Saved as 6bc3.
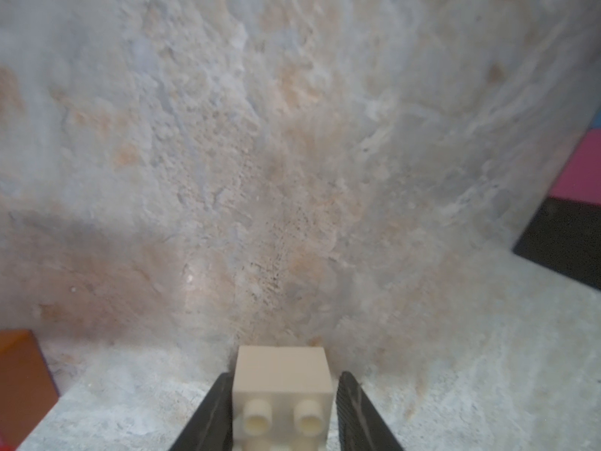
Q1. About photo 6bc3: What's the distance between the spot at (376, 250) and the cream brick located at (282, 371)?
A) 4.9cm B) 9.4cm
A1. A)

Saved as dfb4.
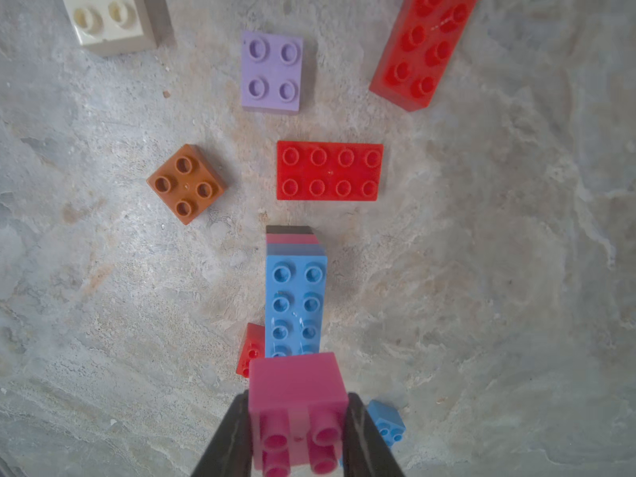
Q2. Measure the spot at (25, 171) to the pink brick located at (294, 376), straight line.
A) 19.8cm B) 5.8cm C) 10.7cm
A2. A)

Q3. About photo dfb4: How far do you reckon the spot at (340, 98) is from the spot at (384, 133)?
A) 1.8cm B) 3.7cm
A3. B)

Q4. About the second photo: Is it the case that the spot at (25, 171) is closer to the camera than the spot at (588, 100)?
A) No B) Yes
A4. B)

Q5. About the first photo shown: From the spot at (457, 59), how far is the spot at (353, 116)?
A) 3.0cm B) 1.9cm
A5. A)

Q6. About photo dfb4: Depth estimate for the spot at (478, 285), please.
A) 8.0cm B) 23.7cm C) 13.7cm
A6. B)

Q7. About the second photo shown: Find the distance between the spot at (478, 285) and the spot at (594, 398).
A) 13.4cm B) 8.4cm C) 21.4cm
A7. C)

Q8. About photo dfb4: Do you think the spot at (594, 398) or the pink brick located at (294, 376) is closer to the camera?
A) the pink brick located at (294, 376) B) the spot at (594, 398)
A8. A)

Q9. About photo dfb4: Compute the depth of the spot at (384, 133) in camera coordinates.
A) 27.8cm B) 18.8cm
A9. B)

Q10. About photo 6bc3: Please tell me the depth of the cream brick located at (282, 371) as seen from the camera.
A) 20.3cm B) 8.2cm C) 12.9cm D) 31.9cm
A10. B)

